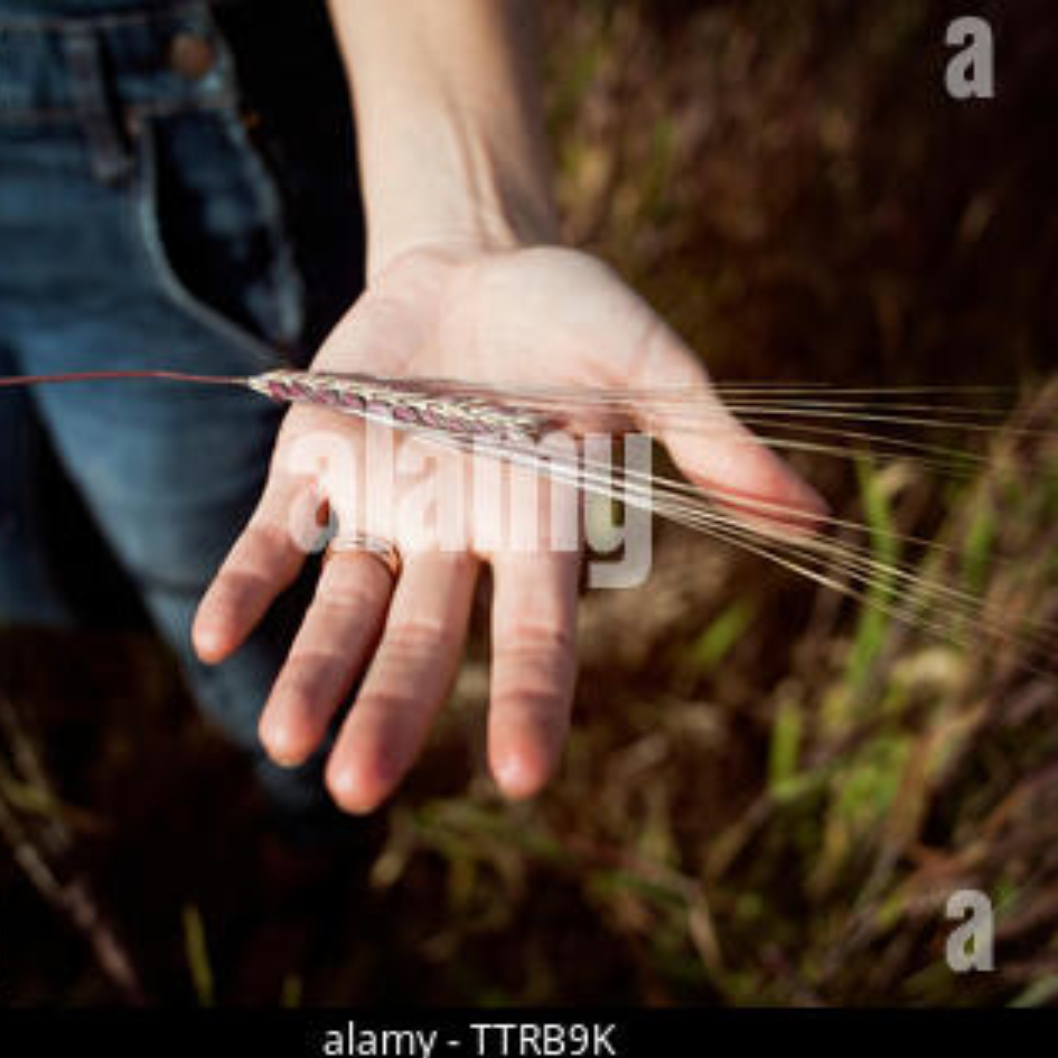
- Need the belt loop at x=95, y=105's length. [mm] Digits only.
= 53
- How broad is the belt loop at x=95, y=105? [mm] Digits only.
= 12
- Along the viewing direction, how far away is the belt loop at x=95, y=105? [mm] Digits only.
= 394
